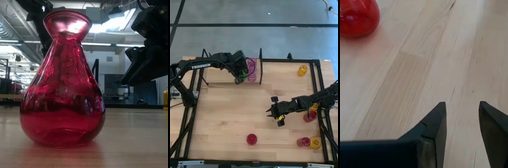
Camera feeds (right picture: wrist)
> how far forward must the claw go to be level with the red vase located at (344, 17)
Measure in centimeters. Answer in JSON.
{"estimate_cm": 9.4}
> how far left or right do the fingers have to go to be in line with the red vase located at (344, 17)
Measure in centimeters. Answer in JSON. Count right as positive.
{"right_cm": -12.8}
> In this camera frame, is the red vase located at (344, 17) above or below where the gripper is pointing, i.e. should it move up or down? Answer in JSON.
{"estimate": "up"}
